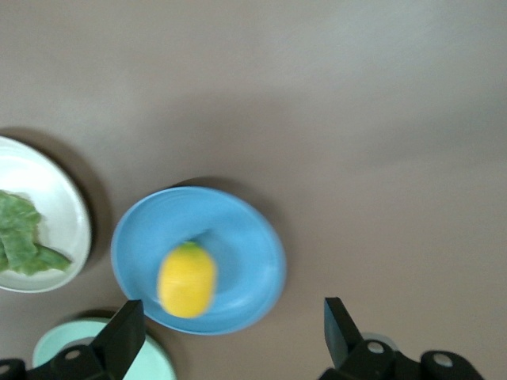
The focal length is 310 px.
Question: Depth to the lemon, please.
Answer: 31.5 cm

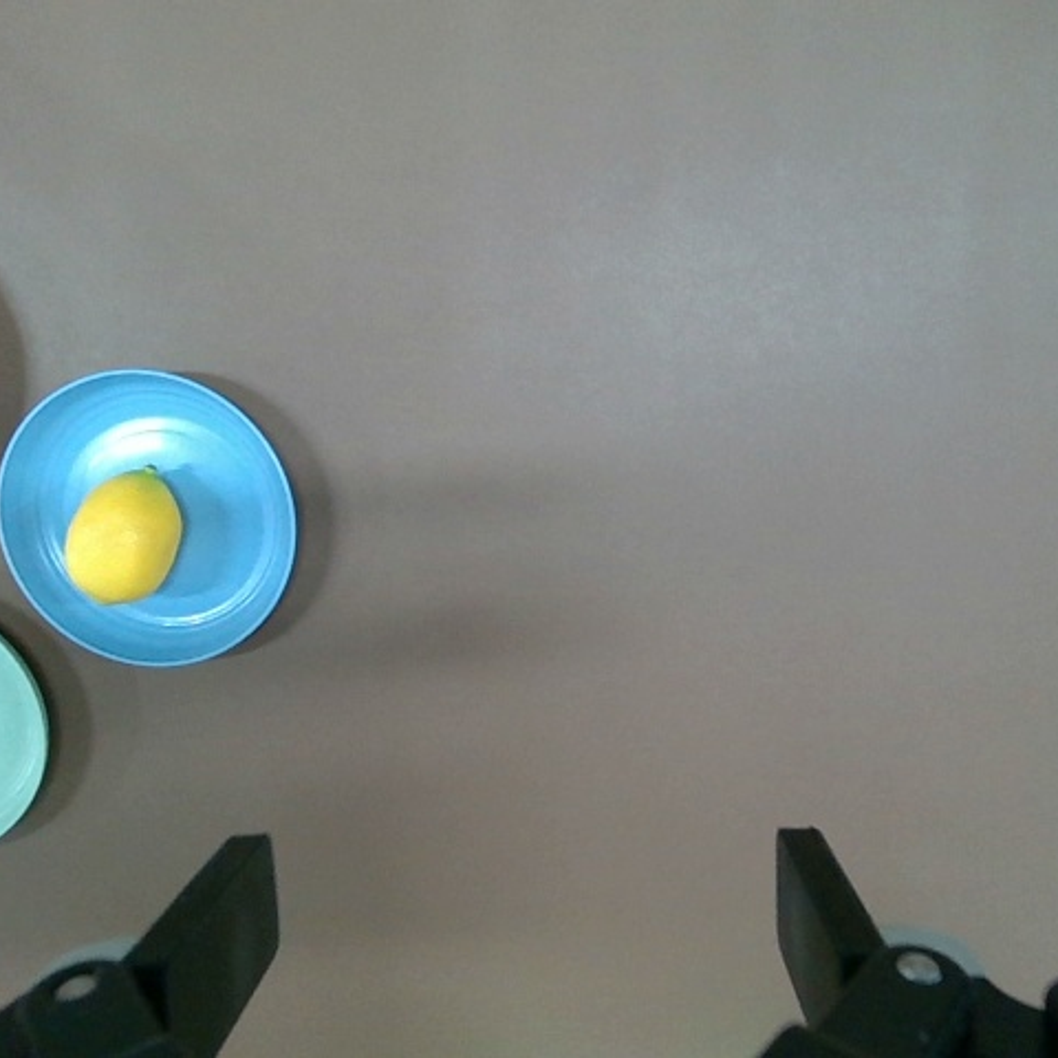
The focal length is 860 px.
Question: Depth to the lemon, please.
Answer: 51.0 cm

